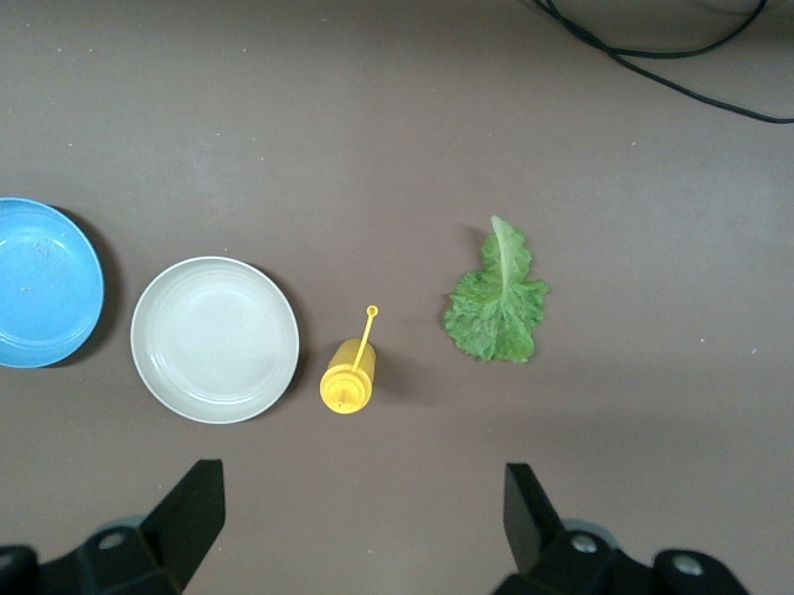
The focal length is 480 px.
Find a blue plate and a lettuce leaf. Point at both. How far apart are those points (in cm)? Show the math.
Blue plate: pixel (51, 272), depth ≈ 56.5 cm
Lettuce leaf: pixel (494, 312), depth ≈ 55.6 cm
Difference across the image ≈ 52.5 cm
Depth difference = 56.5 − 55.6 = 0.9 cm
Straight-line distance = √(difference across the image² + depth difference²) = √(52.5² + 0.9²) = 52.5 cm
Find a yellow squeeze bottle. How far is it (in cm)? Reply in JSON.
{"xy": [345, 384], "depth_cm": 43.1}
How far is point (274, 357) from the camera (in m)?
0.58
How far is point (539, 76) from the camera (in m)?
0.55
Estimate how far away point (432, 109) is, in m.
0.55
